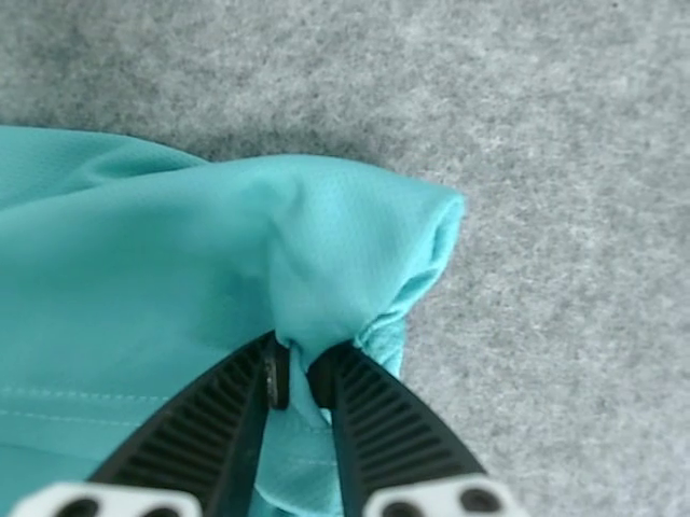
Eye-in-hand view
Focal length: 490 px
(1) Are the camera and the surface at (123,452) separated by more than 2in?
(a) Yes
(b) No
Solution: (a)
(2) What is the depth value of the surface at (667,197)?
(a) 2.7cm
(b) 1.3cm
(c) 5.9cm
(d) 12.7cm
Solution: (d)
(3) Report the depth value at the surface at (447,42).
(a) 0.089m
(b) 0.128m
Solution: (b)
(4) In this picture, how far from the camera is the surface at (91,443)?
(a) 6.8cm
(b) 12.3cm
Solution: (b)
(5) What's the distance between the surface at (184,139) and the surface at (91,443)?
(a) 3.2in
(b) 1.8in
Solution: (a)
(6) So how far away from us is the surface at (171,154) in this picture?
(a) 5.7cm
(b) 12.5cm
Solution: (b)
